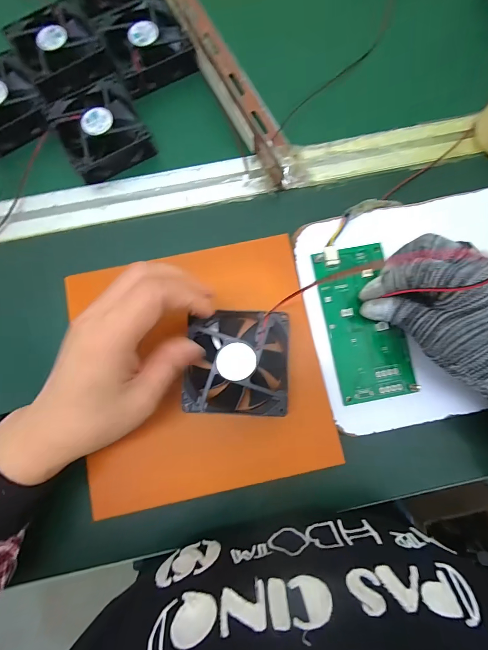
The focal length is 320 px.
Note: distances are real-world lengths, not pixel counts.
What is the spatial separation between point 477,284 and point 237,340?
0.166m

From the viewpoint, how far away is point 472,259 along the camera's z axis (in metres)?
0.217

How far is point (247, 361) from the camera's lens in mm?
242

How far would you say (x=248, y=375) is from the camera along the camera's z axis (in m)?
0.240

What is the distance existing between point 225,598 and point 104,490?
11.9 centimetres

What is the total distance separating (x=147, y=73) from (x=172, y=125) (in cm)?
5.0

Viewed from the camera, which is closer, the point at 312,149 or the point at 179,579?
the point at 179,579

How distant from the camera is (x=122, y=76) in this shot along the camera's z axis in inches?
12.45

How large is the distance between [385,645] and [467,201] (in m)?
0.339

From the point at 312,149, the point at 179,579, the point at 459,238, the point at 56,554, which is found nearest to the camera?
the point at 179,579

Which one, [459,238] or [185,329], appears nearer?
[185,329]

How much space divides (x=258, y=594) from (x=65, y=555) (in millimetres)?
180

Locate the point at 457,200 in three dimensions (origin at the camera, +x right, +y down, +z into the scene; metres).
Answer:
(0.200, -0.116, 0.296)

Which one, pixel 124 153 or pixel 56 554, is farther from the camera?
pixel 124 153

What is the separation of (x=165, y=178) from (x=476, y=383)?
320 millimetres

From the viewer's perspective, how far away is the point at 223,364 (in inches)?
9.49

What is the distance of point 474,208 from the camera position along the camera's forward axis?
0.294 metres

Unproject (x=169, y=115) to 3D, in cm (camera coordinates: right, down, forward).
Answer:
(-8.3, -23.3, 35.2)

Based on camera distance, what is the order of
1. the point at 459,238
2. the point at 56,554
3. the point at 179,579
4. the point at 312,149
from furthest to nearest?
the point at 312,149
the point at 459,238
the point at 56,554
the point at 179,579

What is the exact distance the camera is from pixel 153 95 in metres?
0.336

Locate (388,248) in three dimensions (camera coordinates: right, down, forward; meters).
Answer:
(0.130, -0.070, 0.286)

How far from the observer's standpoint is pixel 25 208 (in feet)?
1.028

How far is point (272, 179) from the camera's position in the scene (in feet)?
1.028
